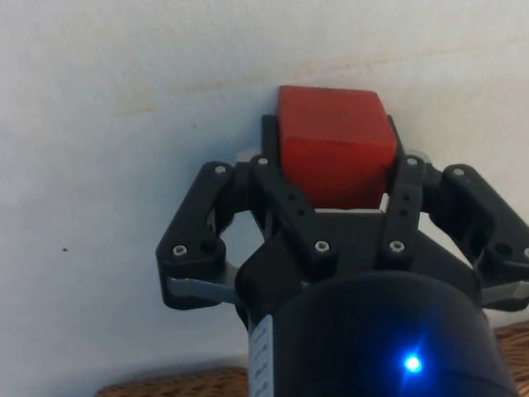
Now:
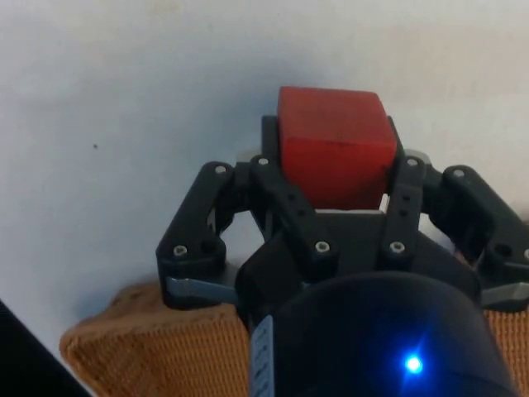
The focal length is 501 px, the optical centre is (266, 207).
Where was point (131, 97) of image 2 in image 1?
[105, 200]
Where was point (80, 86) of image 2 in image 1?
[45, 191]
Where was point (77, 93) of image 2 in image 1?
[42, 197]
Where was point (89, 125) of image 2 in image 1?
[57, 229]
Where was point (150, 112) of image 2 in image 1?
[127, 215]
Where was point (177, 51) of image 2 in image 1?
[156, 154]
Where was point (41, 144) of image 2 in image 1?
[3, 249]
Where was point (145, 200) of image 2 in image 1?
[124, 302]
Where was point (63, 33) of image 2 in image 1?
[23, 137]
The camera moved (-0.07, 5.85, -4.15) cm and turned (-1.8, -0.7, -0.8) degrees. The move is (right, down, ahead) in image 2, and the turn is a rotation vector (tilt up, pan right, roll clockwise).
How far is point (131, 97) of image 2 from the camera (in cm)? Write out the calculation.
In image 1: (105, 200)
Lens distortion: small
Without the rotation = (105, 200) rotated by (1.8, 0.7, 0.8) degrees = (112, 182)
Disparity in y = 182 - 97 = 85 px
Pixels from centre = 182 - 207 = -25 px
Depth = (focal length * move down - pixels from centre * move ahead) / disparity = (501 * 5.85 - (-25) * (-4.15)) / 85 = (2930.85 - 103.75) / 85 = 2827.1 / 85 = 33.3 cm
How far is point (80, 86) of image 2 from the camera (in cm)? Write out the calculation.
In image 1: (45, 191)
Lens distortion: small
Without the rotation = (45, 191) rotated by (1.8, 0.7, 0.8) degrees = (52, 172)
Disparity in y = 172 - 86 = 86 px
Pixels from centre = 172 - 207 = -35 px
Depth = (focal length * move down - pixels from centre * move ahead) / disparity = (501 * 5.85 - (-35) * (-4.15)) / 86 = (2930.85 - 145.25) / 86 = 2785.6 / 86 = 32.4 cm
